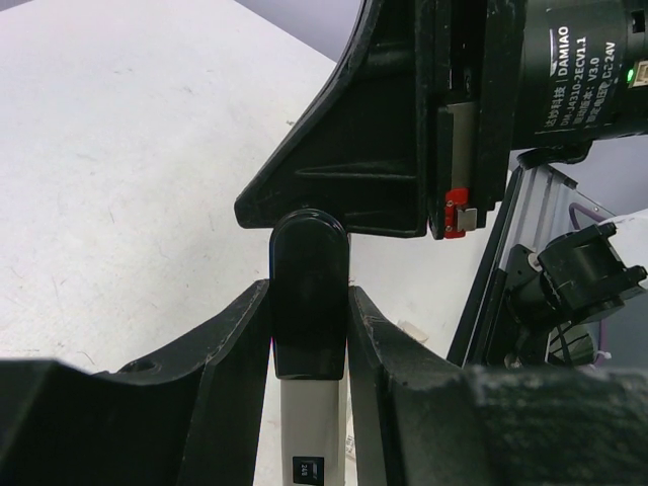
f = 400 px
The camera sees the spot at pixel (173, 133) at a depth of 19.2 in.
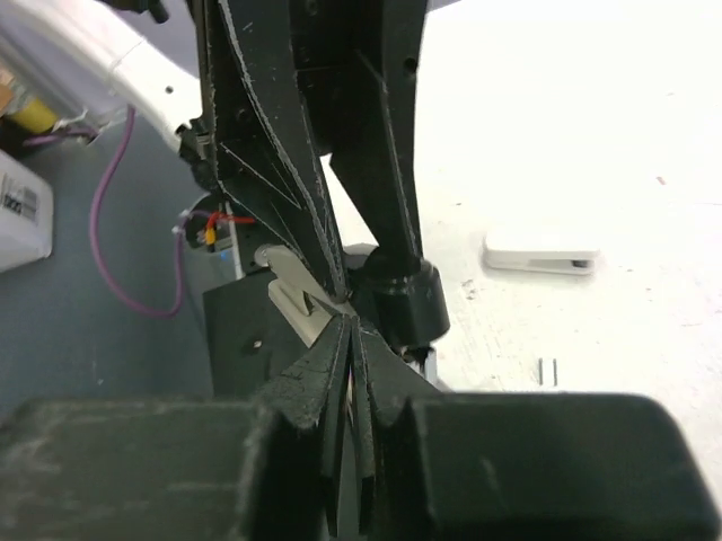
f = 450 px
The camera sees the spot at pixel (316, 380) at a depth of 3.5 in.
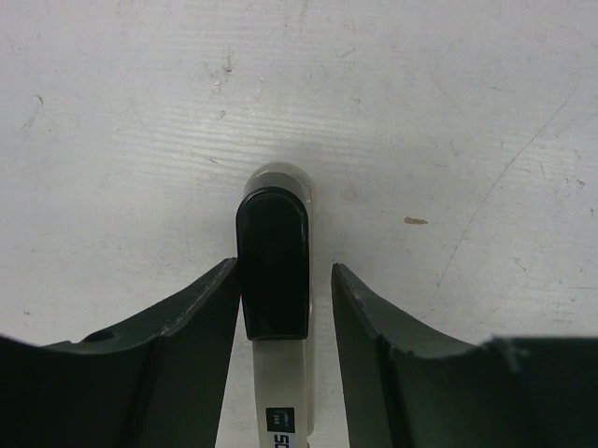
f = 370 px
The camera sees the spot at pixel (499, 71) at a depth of 7.2 in.
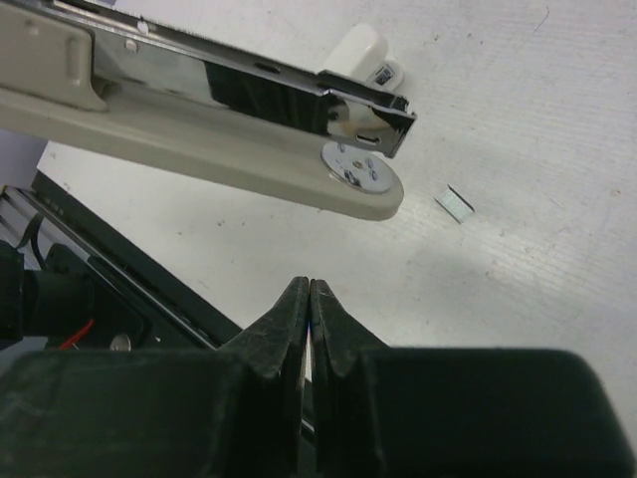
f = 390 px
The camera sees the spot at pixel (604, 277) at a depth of 8.2 in.
